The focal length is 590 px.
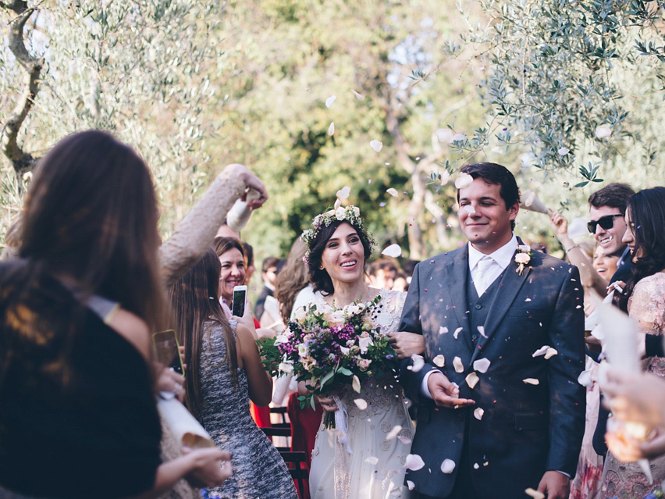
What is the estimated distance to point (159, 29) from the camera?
6.04 metres

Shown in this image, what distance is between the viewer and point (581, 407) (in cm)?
312

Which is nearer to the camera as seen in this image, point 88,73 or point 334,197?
point 88,73

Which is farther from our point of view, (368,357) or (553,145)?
(553,145)

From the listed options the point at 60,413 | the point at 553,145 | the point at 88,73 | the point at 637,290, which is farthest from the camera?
the point at 88,73

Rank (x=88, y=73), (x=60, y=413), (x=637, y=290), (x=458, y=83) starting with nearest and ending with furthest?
(x=60, y=413)
(x=637, y=290)
(x=88, y=73)
(x=458, y=83)

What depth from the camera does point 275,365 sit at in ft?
12.7

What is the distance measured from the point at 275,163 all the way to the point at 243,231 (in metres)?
2.32

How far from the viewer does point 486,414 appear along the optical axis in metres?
3.25

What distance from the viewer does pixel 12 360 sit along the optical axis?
1.81 meters

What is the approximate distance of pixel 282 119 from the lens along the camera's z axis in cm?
1727

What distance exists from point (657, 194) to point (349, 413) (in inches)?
100

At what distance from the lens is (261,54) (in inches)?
569

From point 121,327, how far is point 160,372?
0.29 meters

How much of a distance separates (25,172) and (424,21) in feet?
45.9

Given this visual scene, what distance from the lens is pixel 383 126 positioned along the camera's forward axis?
60.8 ft

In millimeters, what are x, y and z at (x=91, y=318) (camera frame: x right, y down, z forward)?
(-735, 210, 1814)

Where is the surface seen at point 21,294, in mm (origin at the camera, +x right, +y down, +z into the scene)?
(-953, 139, 1826)

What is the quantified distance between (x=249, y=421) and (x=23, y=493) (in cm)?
192

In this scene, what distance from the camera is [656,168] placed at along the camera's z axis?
32.1ft

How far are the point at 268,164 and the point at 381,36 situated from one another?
16.5ft

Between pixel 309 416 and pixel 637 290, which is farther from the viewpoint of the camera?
pixel 309 416

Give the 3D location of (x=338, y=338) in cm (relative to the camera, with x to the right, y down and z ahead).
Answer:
(4, 56, 369)
